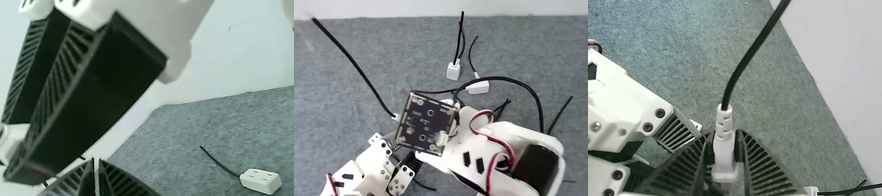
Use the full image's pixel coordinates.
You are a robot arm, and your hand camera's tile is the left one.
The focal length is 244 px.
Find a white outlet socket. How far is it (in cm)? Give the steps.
Pixel: (260, 180)
Endpoints: (258, 191), (263, 170)
Size in the image = sqrt((263 - 258)^2 + (191 - 170)^2) = 22 px
Physical size ≈ 3.3 cm
Distance from the camera = focal length * physical size / size in the image = 244 * 3.3 / 22 = 36.6 cm
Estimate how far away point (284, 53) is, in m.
0.566
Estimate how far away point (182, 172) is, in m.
0.502
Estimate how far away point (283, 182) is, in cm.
36.8
